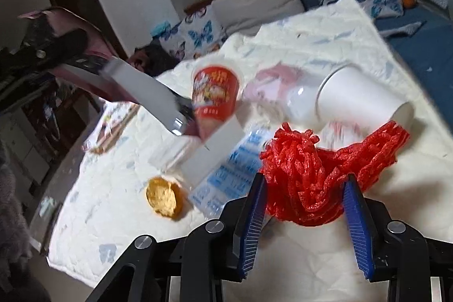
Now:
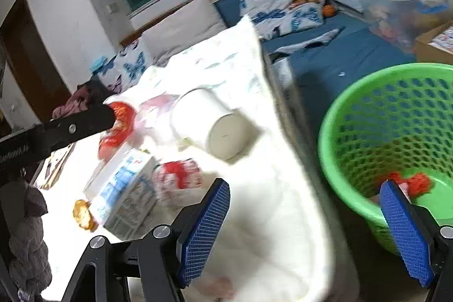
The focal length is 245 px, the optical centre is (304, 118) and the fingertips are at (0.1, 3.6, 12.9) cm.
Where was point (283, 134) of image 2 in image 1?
[446, 130]
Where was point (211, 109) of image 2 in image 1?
[375, 92]
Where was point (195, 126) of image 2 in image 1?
[352, 108]
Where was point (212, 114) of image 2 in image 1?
[378, 97]
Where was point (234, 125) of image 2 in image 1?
[408, 114]
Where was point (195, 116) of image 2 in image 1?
[351, 96]
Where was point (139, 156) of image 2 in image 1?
[266, 135]
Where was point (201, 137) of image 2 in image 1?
[373, 122]
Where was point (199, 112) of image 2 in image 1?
[356, 92]
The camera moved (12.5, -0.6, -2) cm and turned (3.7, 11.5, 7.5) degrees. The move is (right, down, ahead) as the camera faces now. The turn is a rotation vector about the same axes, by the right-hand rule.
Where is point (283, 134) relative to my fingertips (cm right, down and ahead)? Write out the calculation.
Match in image 1: (446, 130)
Lens distortion: too large to triangulate
Depth by eye ≈ 26.7 cm
Right of the camera = (x - centre x) * depth / focal length = (283 - 304) * 26.7 / 245 = -2.3 cm
Down from the camera = (y - centre y) * depth / focal length = (134 - 118) * 26.7 / 245 = 1.7 cm
Offset = (right, down, depth) - fingertips = (-2.3, 1.7, 26.7) - (0.1, 3.6, 12.9) = (-2.4, -1.9, 13.8) cm
Between the fingers? no
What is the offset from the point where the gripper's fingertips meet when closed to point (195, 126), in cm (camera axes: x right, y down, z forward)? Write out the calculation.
Match in image 1: (352, 108)
Lens distortion: too large to triangulate
Depth by eye ≈ 24.2 cm
Right of the camera ≈ -11.6 cm
Down from the camera ≈ 0.9 cm
Offset = (right, down, depth) - fingertips = (-11.6, 0.9, 24.2) - (0.1, 3.6, 12.9) = (-11.7, -2.7, 11.3) cm
Between the fingers? no
